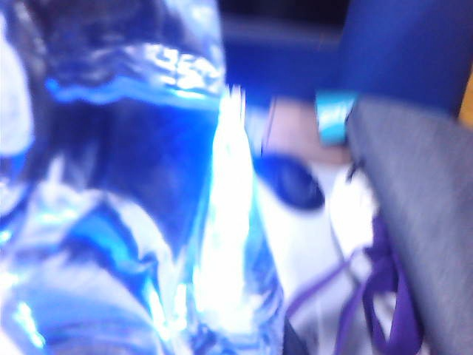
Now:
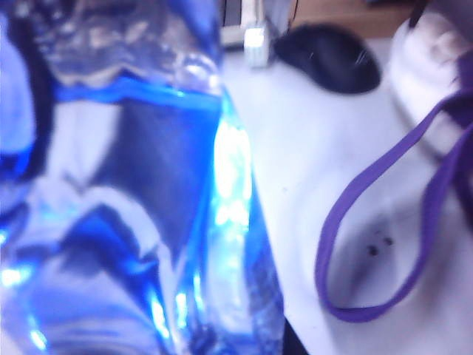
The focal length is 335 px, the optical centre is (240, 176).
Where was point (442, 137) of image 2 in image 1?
[361, 269]
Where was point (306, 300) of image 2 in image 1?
out of view
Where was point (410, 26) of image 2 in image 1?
[347, 178]
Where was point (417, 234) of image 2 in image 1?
[337, 337]
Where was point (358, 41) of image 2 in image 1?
[312, 176]
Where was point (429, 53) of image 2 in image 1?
[357, 204]
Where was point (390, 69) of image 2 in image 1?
[331, 204]
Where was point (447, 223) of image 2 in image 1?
[357, 332]
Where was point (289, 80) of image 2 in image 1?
[258, 191]
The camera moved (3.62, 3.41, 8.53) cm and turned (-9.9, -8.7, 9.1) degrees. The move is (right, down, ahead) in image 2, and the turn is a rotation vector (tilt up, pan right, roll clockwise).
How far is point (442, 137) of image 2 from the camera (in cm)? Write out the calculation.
In image 1: (361, 269)
Lens distortion: small
Corrected for the turn = (361, 269) rotated by (9.9, 8.7, -9.1) degrees = (427, 188)
Parallax in y = 188 − 137 = 51 px
Pixels from centre = 188 − 176 = 12 px
Depth = (focal length × move down − pixels from centre × move ahead) / parallax = (335 × 3.41 − 12 × 8.53) / 51 = (1142.35 − 102.36) / 51 = 1039.99 / 51 = 20.4 cm
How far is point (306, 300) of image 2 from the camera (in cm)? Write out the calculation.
In image 1: out of view, so can't triangulate
Depth by eye ≈ 17.9 cm
